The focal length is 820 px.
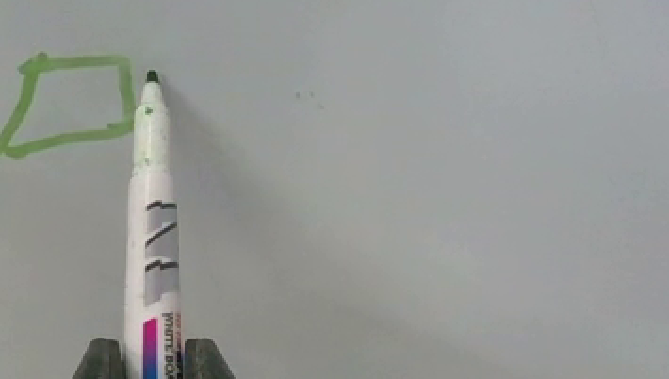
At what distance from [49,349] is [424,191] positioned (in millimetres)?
120

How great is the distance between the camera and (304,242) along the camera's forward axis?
0.737ft

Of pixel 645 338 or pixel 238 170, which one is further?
pixel 645 338

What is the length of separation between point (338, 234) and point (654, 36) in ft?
0.28

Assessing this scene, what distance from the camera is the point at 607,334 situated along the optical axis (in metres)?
0.25

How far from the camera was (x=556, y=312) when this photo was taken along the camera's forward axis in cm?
24.7

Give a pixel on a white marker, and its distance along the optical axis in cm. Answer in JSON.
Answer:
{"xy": [153, 334], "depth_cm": 12.7}

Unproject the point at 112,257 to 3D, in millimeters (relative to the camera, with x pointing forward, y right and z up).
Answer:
(221, -62, -19)

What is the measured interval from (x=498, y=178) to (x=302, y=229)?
51 mm

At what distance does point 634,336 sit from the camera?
0.837 ft

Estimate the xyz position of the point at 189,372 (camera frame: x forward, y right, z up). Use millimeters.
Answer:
(121, -22, -28)

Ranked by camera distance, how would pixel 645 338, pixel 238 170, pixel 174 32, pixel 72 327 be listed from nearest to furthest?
pixel 174 32 → pixel 238 170 → pixel 72 327 → pixel 645 338

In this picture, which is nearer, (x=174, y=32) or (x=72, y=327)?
(x=174, y=32)

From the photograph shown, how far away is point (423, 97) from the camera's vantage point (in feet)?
0.67

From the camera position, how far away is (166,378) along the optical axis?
4.58 inches

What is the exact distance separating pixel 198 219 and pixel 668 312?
13.5cm

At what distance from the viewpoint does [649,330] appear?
10.01 inches

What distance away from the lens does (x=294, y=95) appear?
20.0 cm
